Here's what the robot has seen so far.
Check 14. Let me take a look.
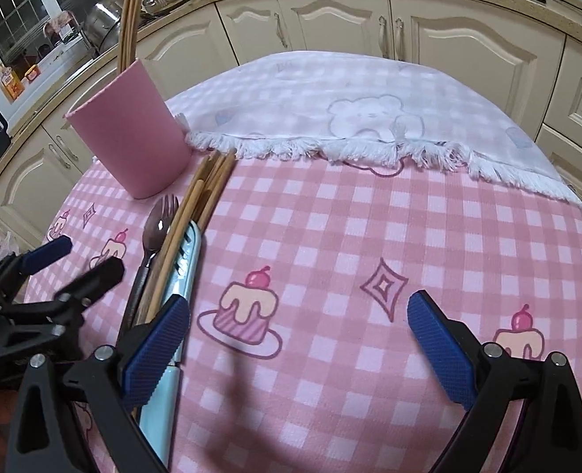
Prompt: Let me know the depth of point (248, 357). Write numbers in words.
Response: five inches

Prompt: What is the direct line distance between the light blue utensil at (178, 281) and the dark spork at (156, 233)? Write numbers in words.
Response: two inches

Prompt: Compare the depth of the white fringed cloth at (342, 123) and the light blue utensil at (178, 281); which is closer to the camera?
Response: the light blue utensil

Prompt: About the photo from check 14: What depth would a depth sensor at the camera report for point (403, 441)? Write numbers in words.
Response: four inches

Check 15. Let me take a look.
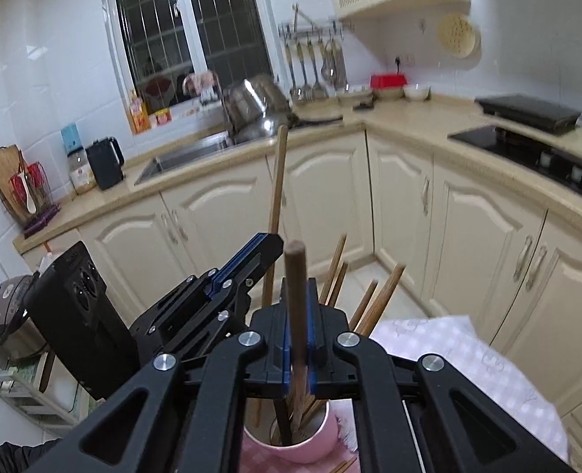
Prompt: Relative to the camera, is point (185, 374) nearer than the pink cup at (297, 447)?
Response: yes

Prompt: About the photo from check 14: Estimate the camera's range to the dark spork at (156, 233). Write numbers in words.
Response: seven inches

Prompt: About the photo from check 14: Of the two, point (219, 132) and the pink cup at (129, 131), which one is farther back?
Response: point (219, 132)

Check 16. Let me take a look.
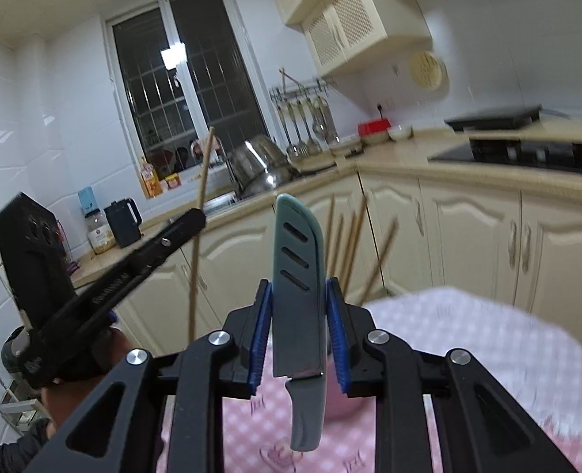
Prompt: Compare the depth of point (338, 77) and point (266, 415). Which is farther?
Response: point (338, 77)

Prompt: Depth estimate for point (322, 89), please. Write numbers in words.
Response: sixty-five inches

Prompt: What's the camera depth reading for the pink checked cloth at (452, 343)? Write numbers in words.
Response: twelve inches

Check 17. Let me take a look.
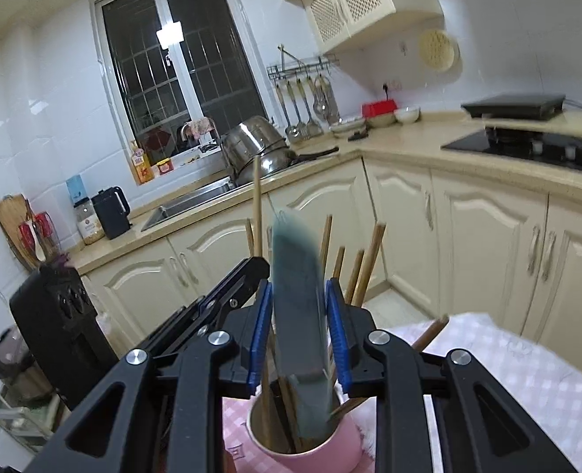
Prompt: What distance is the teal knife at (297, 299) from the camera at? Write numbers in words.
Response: four inches

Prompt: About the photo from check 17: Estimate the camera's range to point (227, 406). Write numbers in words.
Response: twelve inches

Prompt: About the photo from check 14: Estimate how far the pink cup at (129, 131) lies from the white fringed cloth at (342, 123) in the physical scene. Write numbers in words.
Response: seven inches

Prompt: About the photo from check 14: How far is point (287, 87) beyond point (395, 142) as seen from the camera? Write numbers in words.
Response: three inches

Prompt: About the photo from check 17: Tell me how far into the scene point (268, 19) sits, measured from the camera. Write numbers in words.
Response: fifty inches

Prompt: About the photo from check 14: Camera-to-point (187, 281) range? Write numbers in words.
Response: six inches

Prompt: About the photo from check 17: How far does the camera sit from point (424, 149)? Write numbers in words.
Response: thirty-one inches

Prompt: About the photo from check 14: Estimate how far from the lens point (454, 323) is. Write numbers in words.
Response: three inches

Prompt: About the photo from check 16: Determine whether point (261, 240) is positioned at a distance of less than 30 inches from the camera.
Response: no

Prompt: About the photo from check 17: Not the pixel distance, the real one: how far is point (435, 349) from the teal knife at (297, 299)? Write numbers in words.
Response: eleven inches

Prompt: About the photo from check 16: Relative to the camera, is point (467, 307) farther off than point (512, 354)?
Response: yes

